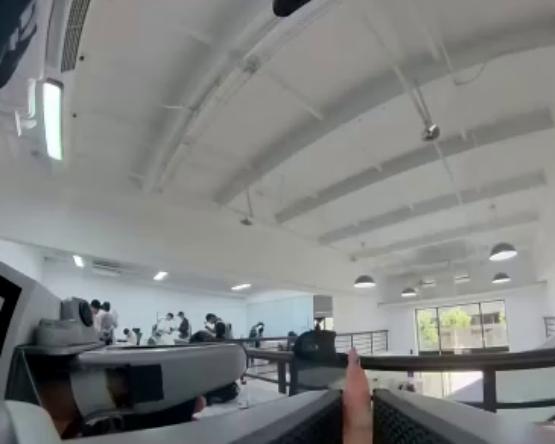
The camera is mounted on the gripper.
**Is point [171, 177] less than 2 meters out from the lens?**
No.

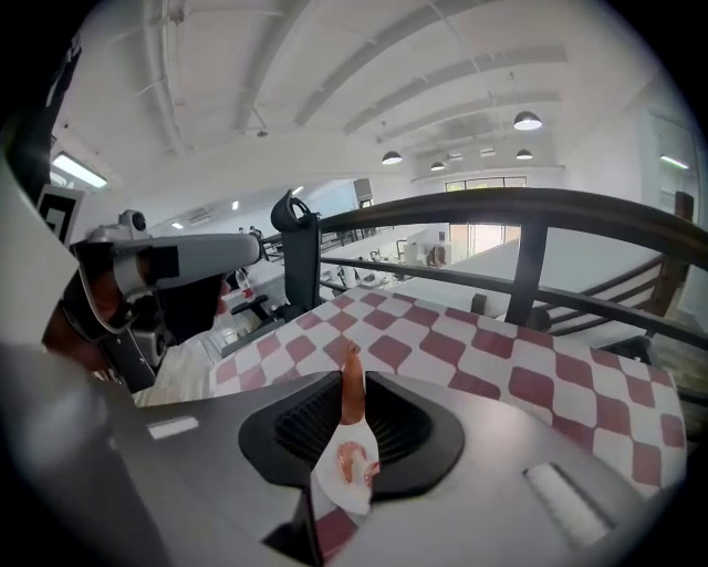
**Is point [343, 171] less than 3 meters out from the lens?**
No.

